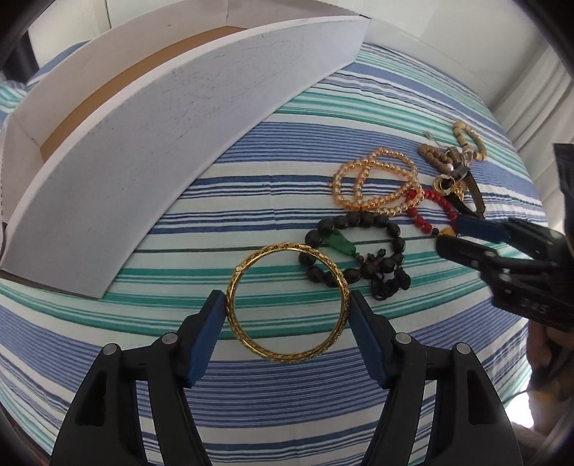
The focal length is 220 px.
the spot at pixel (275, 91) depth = 178 mm.
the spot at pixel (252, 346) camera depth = 115 mm.
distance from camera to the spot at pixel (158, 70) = 74 mm.
